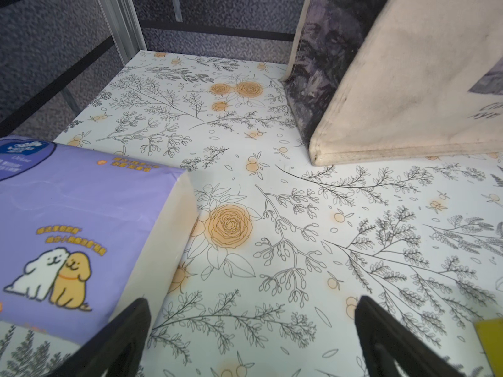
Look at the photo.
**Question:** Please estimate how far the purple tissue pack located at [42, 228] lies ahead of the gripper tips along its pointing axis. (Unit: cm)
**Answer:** 2.3 centimetres

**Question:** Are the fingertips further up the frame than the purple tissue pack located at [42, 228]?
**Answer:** no

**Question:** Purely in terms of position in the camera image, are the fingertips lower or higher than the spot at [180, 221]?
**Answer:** lower

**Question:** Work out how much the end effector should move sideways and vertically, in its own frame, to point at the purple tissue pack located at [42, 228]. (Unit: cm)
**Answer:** left: 10.4 centimetres, up: 2.3 centimetres

